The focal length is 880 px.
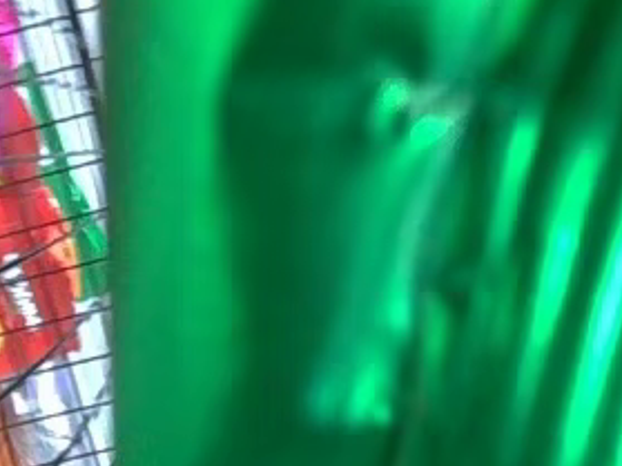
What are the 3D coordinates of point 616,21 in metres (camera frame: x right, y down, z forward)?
(0.018, -0.013, 0.055)

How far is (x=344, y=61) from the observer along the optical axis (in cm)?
5.9

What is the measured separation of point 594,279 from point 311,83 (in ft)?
0.075

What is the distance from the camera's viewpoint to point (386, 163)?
59 millimetres

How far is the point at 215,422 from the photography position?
0.059 m

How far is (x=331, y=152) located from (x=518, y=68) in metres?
0.013

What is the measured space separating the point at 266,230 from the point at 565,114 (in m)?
0.020

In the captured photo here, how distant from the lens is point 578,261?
0.060 metres

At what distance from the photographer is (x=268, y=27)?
2.41 inches

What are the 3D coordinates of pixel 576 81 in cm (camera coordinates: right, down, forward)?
(1.6, -0.9, 5.6)

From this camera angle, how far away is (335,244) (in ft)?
0.194

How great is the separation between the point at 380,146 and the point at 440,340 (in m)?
0.014

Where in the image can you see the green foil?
(478,235)

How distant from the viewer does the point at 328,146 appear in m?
0.059

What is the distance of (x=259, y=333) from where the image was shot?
0.059 metres
